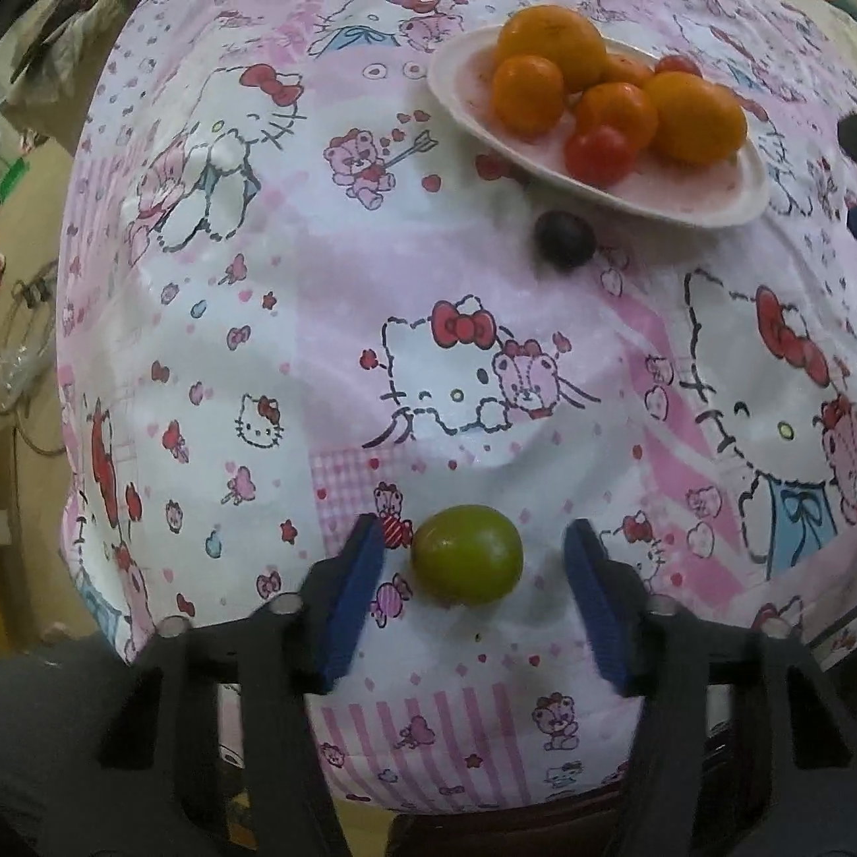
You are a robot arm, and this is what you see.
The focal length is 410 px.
How far is the white plate located at [720, 194] from me, looking through this camera (m)? About 0.161m
Not the length, the width: how wide is the green fruit located at [468, 558] (m)? About 0.031m
If you measured straight from the white plate located at [720, 194] to the green fruit located at [468, 558] with a ruler, what would you get (m)? About 0.214m
The dark berry located at [563, 236] and the green fruit located at [468, 558]: which is further from the camera? The dark berry
